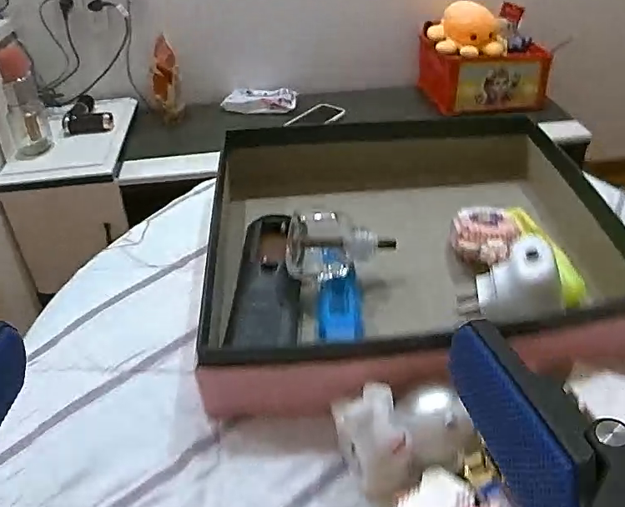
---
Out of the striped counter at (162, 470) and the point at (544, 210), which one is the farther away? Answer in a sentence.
Of the pair the striped counter at (162, 470) and the point at (544, 210), the one farther out is the point at (544, 210).
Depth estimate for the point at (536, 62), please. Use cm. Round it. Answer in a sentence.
The camera sees the point at (536, 62) at a depth of 117 cm.
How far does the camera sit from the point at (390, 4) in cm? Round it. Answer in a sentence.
Along the camera's viewing axis, the point at (390, 4) is 123 cm out.
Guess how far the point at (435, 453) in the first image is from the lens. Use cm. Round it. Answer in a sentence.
The point at (435, 453) in the first image lies at roughly 22 cm from the camera.
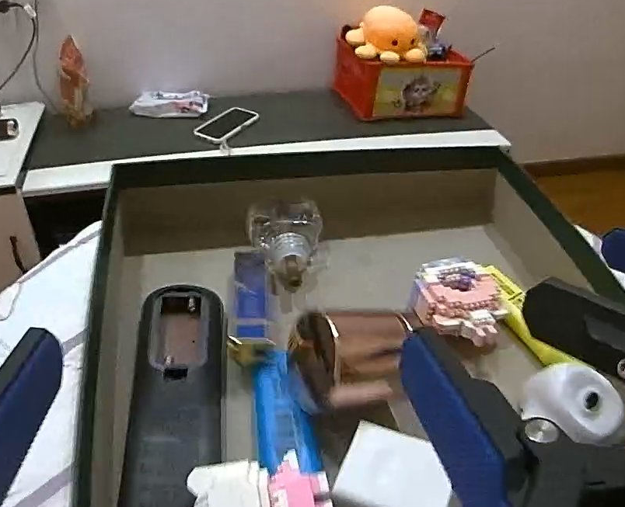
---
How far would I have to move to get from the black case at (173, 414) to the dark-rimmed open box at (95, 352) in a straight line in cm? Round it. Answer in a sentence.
The vector from the black case at (173, 414) to the dark-rimmed open box at (95, 352) has a length of 4 cm.
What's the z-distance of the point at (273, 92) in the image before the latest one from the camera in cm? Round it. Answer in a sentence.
From where the picture was taken, the point at (273, 92) in the image before the latest one is about 130 cm away.
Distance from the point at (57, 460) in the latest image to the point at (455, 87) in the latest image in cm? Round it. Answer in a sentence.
The straight-line distance between the point at (455, 87) in the latest image and the point at (57, 460) in the latest image is 121 cm.
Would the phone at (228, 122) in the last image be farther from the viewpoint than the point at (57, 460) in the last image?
Yep
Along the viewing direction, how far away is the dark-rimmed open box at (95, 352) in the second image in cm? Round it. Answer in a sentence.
Looking through the camera, the dark-rimmed open box at (95, 352) in the second image is about 18 cm away.
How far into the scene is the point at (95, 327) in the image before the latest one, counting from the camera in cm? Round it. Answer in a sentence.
The point at (95, 327) in the image before the latest one is at a depth of 31 cm.
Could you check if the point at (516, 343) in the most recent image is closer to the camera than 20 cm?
Nope
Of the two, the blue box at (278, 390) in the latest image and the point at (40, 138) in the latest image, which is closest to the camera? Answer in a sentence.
Between the blue box at (278, 390) in the latest image and the point at (40, 138) in the latest image, the one more in the foreground is the blue box at (278, 390) in the latest image.
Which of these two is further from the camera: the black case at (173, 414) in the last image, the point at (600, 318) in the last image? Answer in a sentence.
As for the black case at (173, 414) in the last image and the point at (600, 318) in the last image, the farther away is the black case at (173, 414) in the last image.
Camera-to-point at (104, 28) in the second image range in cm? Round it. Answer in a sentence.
Along the camera's viewing axis, the point at (104, 28) in the second image is 97 cm out.
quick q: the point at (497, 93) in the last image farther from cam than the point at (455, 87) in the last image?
Yep
